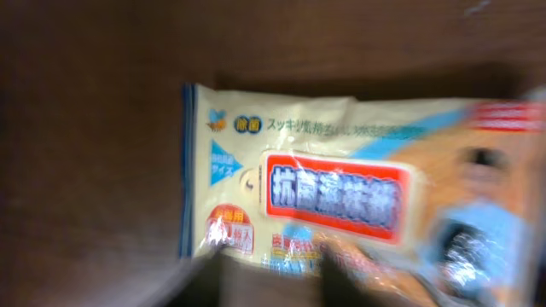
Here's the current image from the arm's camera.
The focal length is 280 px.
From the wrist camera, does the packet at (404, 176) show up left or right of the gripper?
right
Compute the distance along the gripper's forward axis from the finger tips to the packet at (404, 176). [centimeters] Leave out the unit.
6.0
